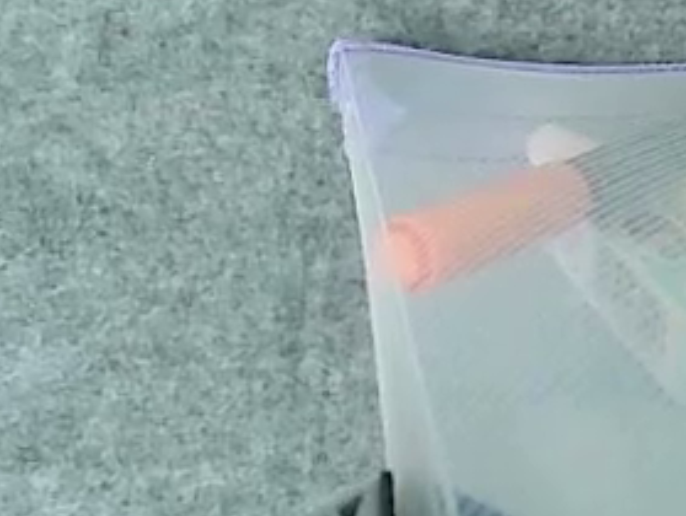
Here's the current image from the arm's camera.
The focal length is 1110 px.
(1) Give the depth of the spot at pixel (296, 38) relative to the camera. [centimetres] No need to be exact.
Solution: 28 cm
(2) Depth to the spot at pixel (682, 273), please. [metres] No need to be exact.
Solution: 0.21 m
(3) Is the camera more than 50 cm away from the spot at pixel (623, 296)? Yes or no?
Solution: no
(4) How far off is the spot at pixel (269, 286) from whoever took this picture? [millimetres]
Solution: 274 mm
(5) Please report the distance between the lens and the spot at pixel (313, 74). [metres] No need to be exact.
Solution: 0.28 m
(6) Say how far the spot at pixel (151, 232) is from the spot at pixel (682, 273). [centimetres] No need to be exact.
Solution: 13 cm
